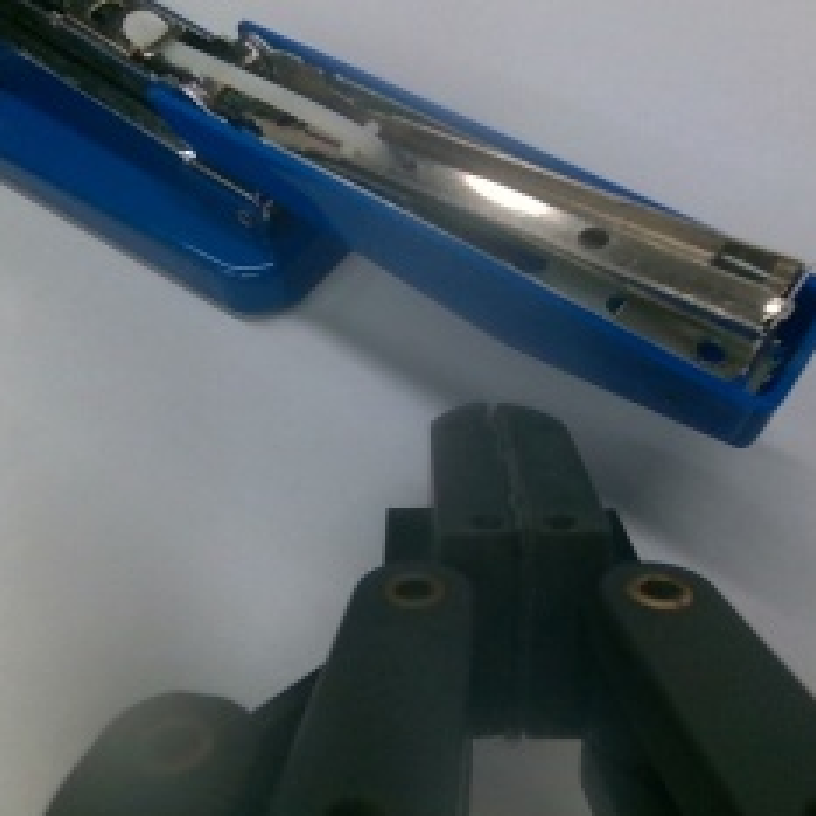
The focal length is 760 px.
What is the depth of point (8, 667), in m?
0.114
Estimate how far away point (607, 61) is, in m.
0.179
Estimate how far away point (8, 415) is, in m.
0.136
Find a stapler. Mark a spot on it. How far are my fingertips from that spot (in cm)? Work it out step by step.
Where the fingertips would meet: at (486, 463), depth ≈ 11.2 cm
Stapler: at (232, 152), depth ≈ 12.8 cm
Forward = object depth - fingertip depth = 12.8 - 11.2 = 1.6 cm
Right of the fingertips ≈ -4.1 cm
Down from the fingertips ≈ -5.1 cm
Distance = √(forward² + right² + down²) = √(1.6² + (-4.1)² + (-5.1)²) = 6.7 cm
